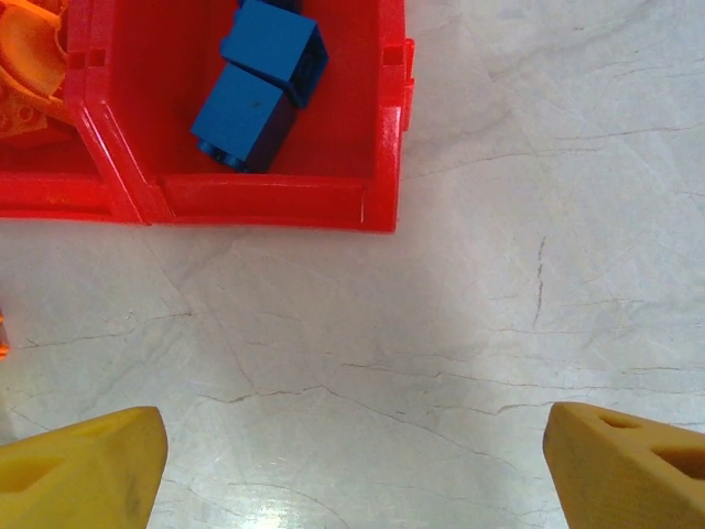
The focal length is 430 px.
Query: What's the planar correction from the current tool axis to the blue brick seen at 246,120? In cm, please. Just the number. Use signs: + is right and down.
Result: [-5.0, -4.4]
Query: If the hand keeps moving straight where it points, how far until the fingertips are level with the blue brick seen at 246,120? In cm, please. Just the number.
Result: 14.3
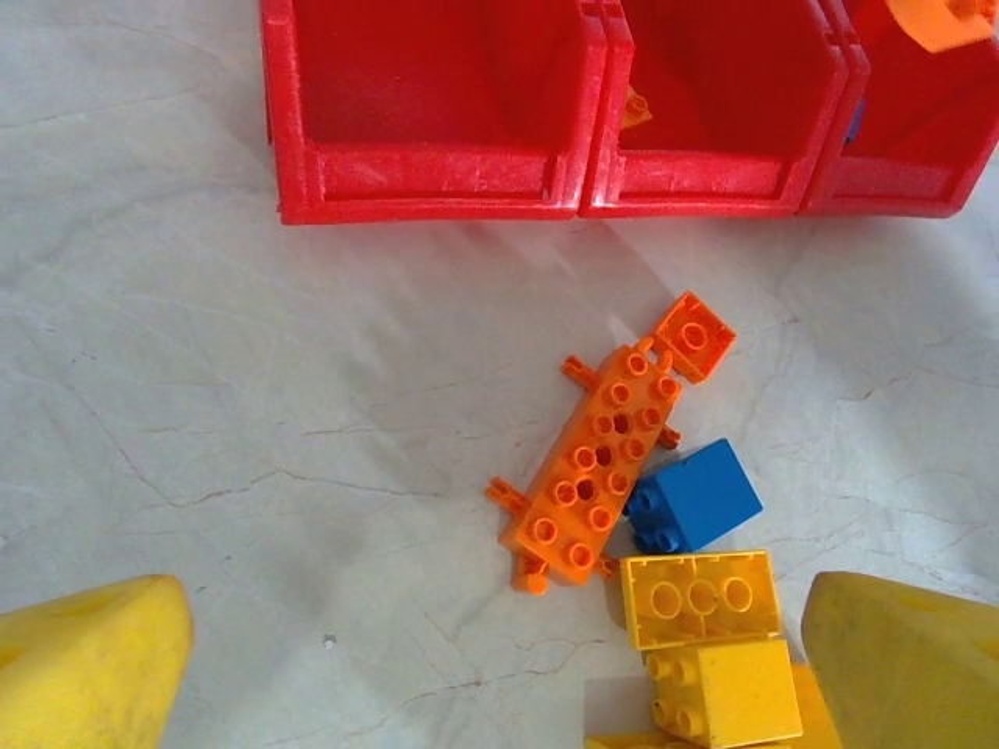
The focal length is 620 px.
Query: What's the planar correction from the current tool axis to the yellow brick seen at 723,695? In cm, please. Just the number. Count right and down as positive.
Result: [7.9, 11.7]
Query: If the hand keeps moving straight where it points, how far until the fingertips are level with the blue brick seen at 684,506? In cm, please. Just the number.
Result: 11.6
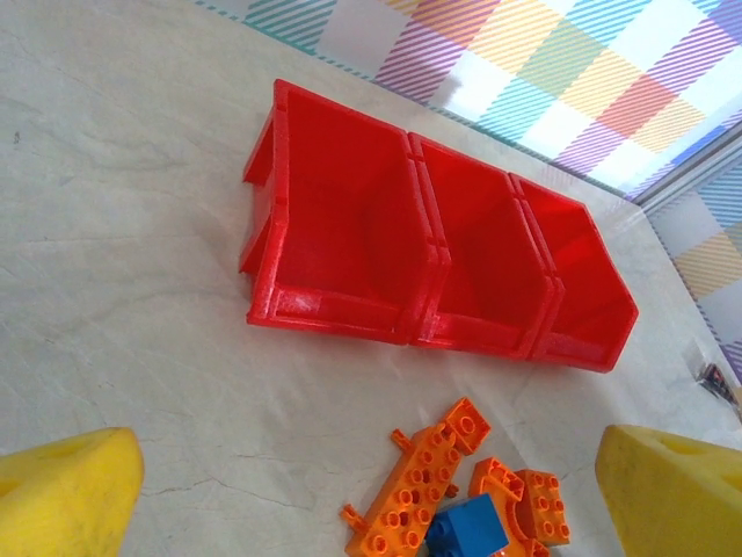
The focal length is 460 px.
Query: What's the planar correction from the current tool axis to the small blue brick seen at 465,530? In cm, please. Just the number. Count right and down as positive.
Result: [6.0, 18.1]
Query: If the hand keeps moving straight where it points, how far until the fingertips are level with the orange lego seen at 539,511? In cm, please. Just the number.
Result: 14.8
